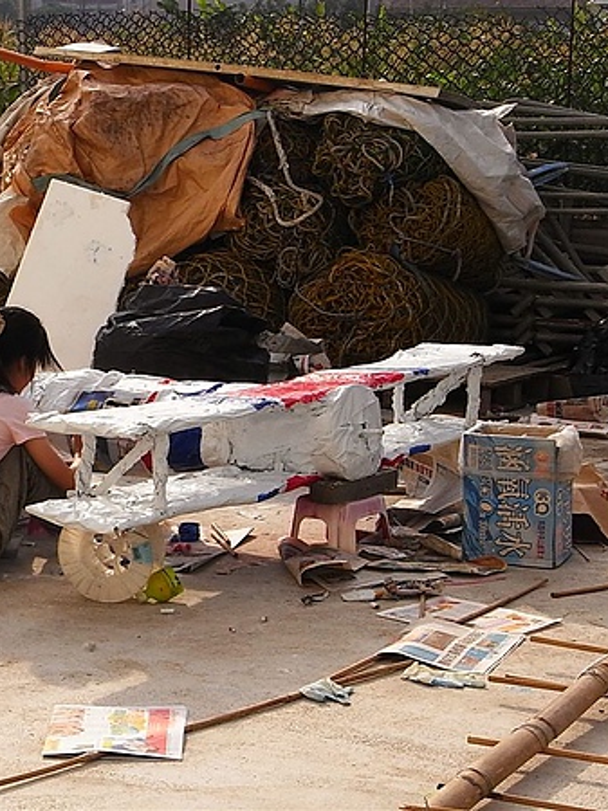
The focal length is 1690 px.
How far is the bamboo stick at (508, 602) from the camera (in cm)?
629.7
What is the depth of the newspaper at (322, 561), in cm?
666.0
